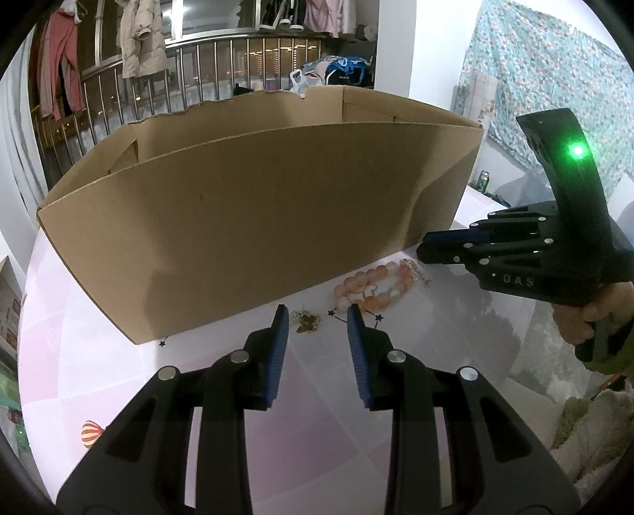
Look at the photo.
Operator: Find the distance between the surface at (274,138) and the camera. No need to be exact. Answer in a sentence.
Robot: The camera is separated from the surface at (274,138) by 9 cm.
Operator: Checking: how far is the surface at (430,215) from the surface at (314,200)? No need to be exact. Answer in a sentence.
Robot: The surface at (430,215) and the surface at (314,200) sit about 12 cm from each other.
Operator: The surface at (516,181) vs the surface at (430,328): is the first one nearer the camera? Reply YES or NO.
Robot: NO.
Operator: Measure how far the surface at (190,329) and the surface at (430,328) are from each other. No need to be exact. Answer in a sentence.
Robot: From the surface at (190,329) to the surface at (430,328) it is 16 cm.
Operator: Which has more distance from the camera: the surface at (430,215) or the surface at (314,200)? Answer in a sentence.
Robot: Between the surface at (314,200) and the surface at (430,215), the greater distance from the camera belongs to the surface at (430,215).
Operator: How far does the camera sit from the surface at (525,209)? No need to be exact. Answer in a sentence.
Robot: From where the picture was taken, the surface at (525,209) is about 15 cm away.
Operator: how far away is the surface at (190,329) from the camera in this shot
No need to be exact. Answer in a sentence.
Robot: The camera sees the surface at (190,329) at a depth of 14 cm.
